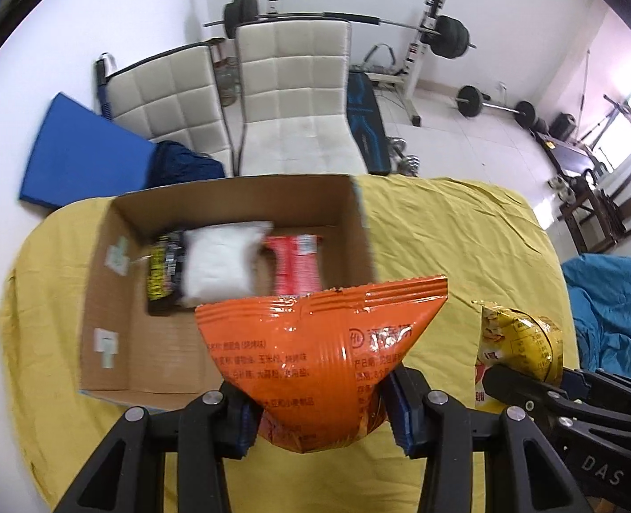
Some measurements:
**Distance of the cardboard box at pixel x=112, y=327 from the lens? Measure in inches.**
11.2 in

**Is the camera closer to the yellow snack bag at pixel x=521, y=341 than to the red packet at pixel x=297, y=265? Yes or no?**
yes

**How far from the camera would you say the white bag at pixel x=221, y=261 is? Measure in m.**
0.319 m

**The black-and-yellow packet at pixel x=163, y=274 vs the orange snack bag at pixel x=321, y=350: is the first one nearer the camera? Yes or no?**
no

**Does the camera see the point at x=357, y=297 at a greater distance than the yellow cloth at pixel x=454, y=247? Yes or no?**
no

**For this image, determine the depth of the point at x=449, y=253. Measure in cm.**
41.2 cm

